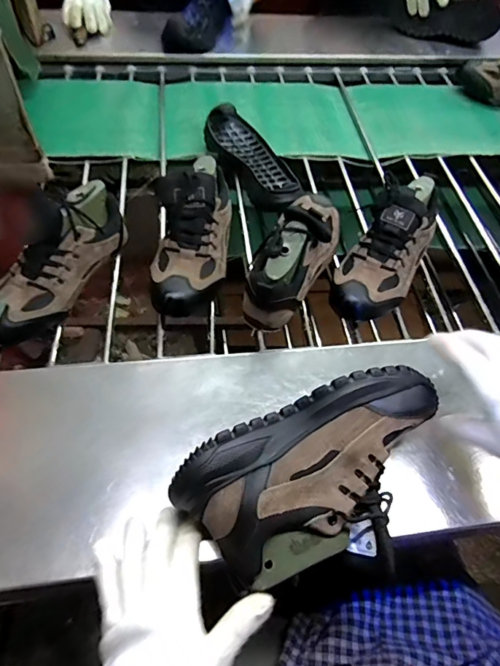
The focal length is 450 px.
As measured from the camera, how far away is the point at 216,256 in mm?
631

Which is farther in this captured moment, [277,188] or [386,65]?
[386,65]

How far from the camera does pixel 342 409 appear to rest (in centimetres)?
42.4

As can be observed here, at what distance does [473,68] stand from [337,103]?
333 mm

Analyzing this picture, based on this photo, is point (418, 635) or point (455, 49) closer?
point (418, 635)

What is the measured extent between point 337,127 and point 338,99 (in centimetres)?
10.4

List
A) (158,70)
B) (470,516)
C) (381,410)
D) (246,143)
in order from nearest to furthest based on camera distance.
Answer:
(381,410)
(470,516)
(246,143)
(158,70)

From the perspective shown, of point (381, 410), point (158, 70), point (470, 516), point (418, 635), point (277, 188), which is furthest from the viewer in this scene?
point (158, 70)

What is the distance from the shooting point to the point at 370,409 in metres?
0.424

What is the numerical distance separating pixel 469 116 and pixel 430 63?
22.2cm

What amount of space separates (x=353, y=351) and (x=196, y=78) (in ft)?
2.627

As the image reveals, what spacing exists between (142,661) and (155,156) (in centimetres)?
77.5

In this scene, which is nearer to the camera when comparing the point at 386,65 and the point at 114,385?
the point at 114,385

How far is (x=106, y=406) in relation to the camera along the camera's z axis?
516mm

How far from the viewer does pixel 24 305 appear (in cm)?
56.8

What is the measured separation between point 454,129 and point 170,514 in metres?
0.935

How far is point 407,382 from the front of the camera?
0.439m

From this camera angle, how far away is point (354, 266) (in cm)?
62.8

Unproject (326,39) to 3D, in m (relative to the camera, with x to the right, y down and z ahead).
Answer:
(0.214, -0.815, 1.246)

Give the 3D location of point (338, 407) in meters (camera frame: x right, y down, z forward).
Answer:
(0.084, 0.070, 0.423)

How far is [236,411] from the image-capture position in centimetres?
52.3

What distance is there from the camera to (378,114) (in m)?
0.975

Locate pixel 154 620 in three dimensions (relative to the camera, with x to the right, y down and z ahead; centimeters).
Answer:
(-7.7, 23.0, 35.9)
